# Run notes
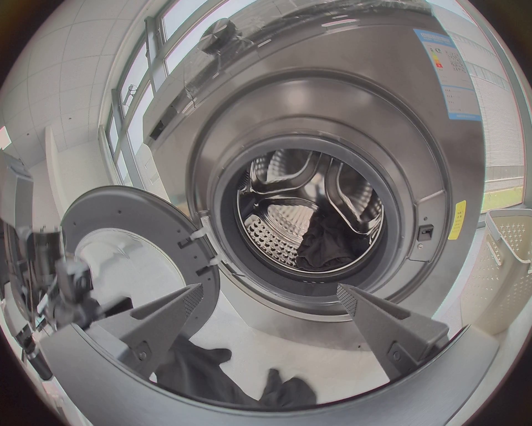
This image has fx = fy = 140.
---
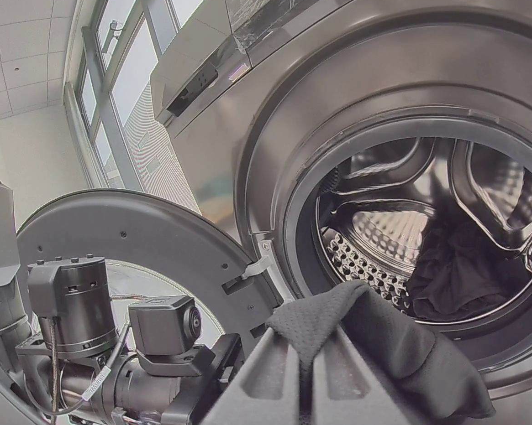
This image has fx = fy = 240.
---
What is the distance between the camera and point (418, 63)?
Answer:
12.6 cm
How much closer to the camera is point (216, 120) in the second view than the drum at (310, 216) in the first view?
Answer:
24.3 cm
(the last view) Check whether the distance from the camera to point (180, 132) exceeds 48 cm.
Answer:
no
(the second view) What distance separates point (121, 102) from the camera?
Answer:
211.1 cm
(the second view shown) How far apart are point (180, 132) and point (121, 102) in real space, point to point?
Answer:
246.3 cm
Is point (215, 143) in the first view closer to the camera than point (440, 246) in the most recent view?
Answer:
yes
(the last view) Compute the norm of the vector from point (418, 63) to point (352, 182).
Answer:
40.9 cm
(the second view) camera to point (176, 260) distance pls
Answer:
28.5 cm
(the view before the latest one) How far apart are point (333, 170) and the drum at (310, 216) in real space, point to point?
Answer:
18.3 cm
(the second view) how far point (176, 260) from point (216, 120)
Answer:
17.6 cm
